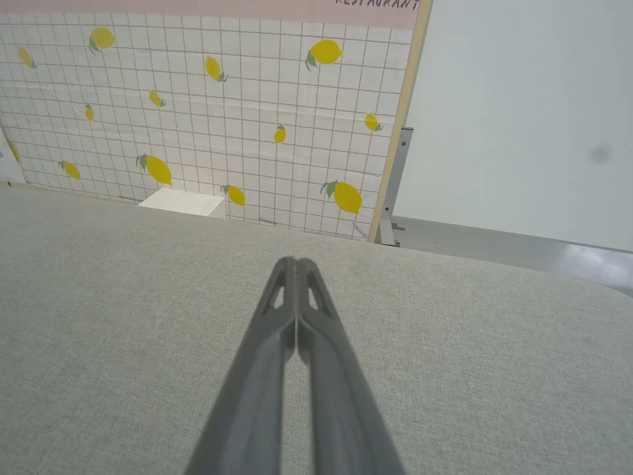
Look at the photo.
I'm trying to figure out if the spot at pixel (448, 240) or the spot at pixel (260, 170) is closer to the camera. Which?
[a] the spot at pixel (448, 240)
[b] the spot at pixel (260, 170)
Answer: [b] the spot at pixel (260, 170)
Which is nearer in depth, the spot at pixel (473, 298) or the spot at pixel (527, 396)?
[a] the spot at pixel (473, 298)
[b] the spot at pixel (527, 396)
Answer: [b] the spot at pixel (527, 396)
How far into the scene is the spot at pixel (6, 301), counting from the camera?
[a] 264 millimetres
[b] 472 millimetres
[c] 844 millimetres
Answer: [a] 264 millimetres
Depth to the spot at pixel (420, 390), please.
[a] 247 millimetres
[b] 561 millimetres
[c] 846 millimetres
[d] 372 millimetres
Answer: [a] 247 millimetres
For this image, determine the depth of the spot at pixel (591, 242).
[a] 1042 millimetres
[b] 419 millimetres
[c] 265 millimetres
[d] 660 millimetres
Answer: [a] 1042 millimetres
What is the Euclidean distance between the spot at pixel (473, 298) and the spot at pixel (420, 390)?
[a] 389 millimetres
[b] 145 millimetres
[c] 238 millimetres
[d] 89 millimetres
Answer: [b] 145 millimetres
